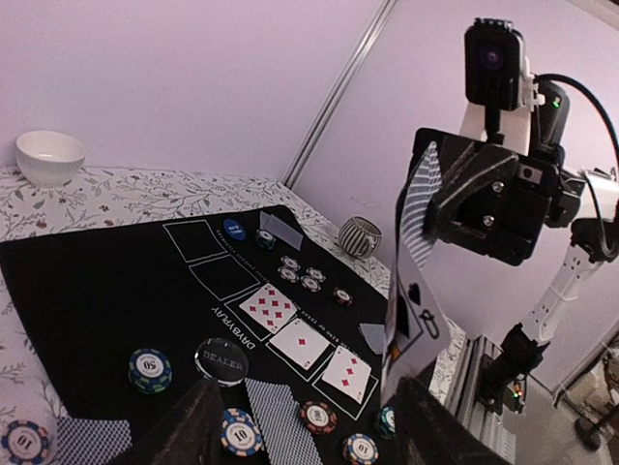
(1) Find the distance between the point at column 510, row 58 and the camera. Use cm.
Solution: roughly 14.5 cm
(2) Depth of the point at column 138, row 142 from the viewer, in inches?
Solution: roughly 22.8 in
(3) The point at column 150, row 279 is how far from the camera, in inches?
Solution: roughly 14.8 in
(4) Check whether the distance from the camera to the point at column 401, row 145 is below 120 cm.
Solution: yes
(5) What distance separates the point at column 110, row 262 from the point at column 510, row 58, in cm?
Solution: roughly 43.0 cm
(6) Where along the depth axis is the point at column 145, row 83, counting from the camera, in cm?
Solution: roughly 51.3 cm
